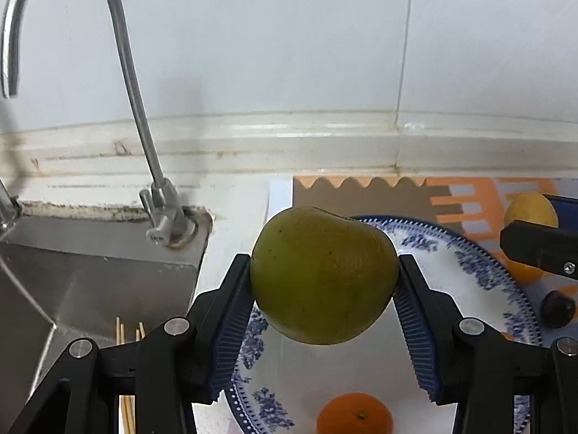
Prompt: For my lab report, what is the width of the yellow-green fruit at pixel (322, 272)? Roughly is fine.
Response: 4 centimeters

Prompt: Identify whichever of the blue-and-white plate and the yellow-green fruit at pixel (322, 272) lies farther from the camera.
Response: the blue-and-white plate

